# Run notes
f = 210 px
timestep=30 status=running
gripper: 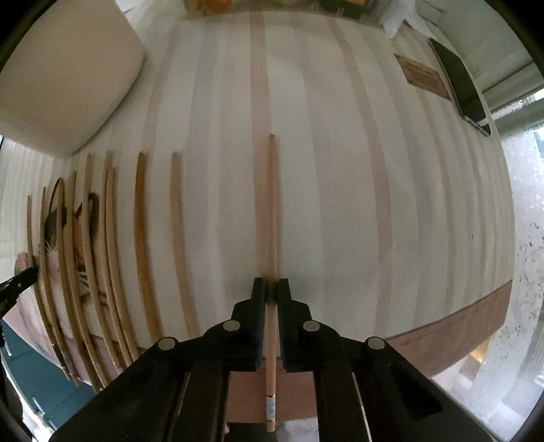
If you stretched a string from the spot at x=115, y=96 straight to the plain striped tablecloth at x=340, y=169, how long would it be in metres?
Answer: 0.189 metres
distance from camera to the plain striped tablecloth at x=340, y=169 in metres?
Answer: 0.129 metres
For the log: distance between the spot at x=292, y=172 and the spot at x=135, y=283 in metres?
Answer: 0.132 metres
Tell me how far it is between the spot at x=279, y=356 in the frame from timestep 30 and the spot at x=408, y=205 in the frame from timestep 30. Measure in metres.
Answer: 0.143 metres
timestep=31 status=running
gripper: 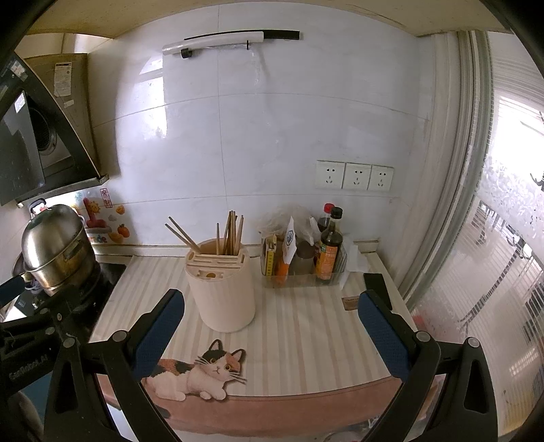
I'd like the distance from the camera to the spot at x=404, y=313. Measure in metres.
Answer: 0.496 metres
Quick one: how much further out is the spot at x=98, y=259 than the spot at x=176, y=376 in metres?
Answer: 0.295 metres
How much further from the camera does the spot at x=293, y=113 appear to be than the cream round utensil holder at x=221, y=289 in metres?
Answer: 0.085 metres
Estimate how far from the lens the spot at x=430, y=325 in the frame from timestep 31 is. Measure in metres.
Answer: 0.513 metres
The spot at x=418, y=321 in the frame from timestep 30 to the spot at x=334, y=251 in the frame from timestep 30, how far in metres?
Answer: 0.104 metres
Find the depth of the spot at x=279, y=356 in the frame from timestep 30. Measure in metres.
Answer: 0.125 metres
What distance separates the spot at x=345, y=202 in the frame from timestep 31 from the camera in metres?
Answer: 0.624 metres
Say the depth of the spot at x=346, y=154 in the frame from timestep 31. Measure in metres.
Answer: 0.537 metres
